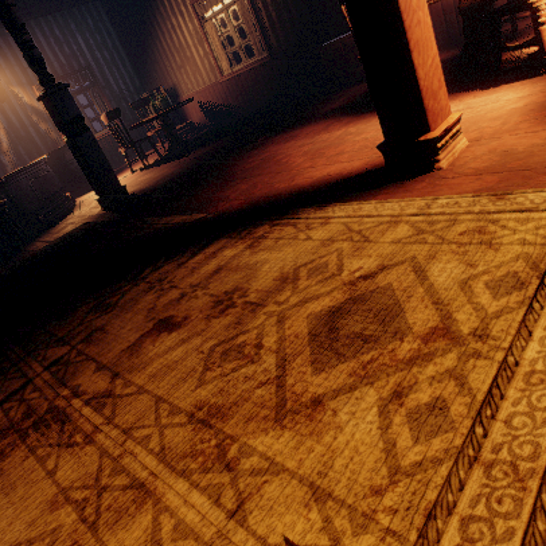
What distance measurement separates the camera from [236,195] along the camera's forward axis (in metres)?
3.77

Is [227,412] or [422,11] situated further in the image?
[422,11]

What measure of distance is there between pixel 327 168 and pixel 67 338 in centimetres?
223

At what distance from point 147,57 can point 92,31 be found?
58.8 inches

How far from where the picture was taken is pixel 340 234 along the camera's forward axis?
2211 millimetres

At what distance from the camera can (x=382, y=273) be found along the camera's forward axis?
1773 mm

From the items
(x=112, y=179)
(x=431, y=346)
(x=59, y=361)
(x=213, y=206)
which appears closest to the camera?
(x=431, y=346)

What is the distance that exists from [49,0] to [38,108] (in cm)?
243

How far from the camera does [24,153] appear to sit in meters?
9.26

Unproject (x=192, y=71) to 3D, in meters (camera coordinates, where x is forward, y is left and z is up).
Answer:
(9.70, 1.89, 4.69)

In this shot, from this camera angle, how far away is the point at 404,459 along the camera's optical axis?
1061 mm

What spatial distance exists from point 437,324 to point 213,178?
3.81 m

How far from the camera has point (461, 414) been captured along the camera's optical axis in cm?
111

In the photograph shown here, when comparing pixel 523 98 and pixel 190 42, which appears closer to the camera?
pixel 523 98

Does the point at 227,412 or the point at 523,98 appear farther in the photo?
the point at 523,98

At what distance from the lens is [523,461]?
970mm

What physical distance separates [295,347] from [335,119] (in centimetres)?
398

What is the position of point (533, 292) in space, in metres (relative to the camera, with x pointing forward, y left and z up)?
(1.38, -0.78, -0.06)

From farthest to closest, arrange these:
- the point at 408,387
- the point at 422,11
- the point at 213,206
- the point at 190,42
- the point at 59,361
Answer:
the point at 190,42
the point at 213,206
the point at 422,11
the point at 59,361
the point at 408,387

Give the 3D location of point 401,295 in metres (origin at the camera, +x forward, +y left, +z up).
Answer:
(1.61, -0.45, -0.08)

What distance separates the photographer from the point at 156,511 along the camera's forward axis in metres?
1.17

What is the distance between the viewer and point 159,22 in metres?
9.43

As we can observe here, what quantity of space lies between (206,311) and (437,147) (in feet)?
5.17
